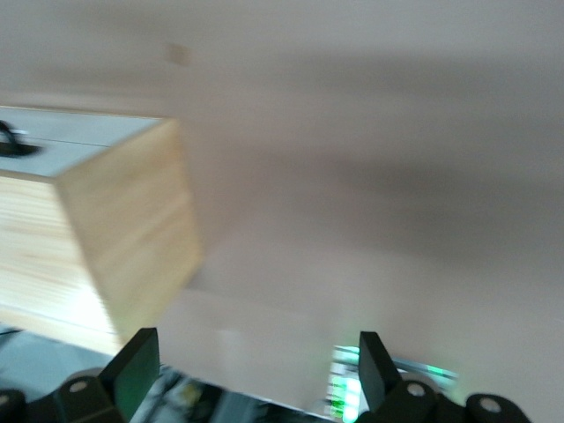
Checking: how far is the point at (x=453, y=158) from my camera right now?
A. 38.3 centimetres
B. 25.2 centimetres
A.
Answer this for the image: the point at (x=547, y=115) closer to the camera than the point at (x=148, y=307)?
A. Yes
B. No
A.
Let me know the depth of the point at (x=424, y=358).
A. 56.9 centimetres
B. 37.4 centimetres
C. 131.3 centimetres
D. 86.4 centimetres
A.
From where the camera sits, does the point at (x=63, y=191) lie nearer than the point at (x=433, y=216)?
A. Yes
B. No
A.
Distance of the point at (x=326, y=213) from the lens?
A. 21.6 centimetres
B. 9.8 centimetres
C. 47.4 centimetres
C.
what is distance between the point at (x=547, y=115) and the point at (x=63, y=191)
A. 387.4 centimetres
B. 47.6 centimetres
C. 192.6 centimetres
D. 95.7 centimetres
B.
